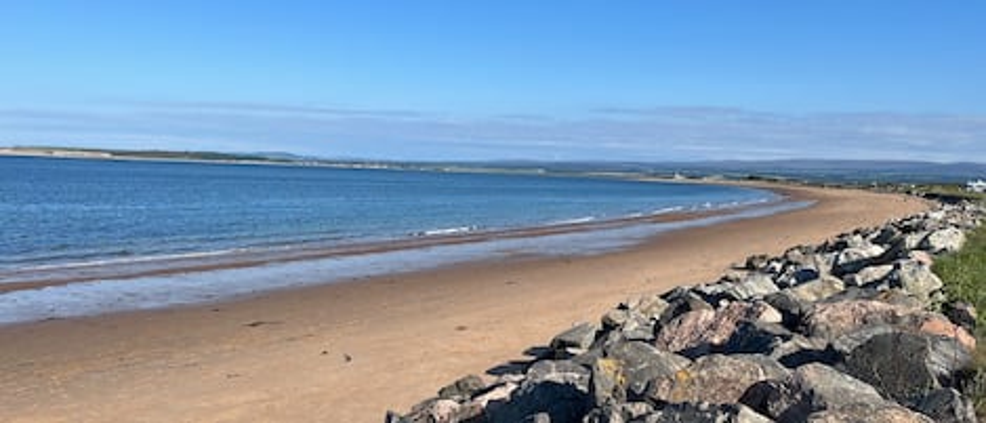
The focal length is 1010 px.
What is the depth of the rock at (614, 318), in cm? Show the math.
Edge pixels: (601, 321), (629, 315)
Physical size ~ 28.6 cm
Apparent size = sqrt((629 - 601)**2 + (321 - 315)**2) = 29 px
Distance from the camera = focal length * physical size / apparent size = 1010 * 28.6 / 29 = 996.1 cm
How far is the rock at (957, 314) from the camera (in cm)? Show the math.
Edge pixels: (941, 305), (977, 322)
Physical size ~ 31.7 cm
Apparent size = sqrt((977 - 941)**2 + (322 - 305)**2) = 40 px
Distance from the camera = focal length * physical size / apparent size = 1010 * 31.7 / 40 = 800.4 cm
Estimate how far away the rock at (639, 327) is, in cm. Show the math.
Edge pixels: (620, 328), (654, 328)
Physical size ~ 29.8 cm
Apparent size = 654 - 620 = 34 px
Distance from the camera = focal length * physical size / apparent size = 1010 * 29.8 / 34 = 885.2 cm
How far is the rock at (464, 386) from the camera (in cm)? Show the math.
Edge pixels: (438, 396), (483, 378)
Physical size ~ 35.8 cm
Apparent size = sqrt((483 - 438)**2 + (396 - 378)**2) = 48 px
Distance from the camera = focal length * physical size / apparent size = 1010 * 35.8 / 48 = 753.3 cm
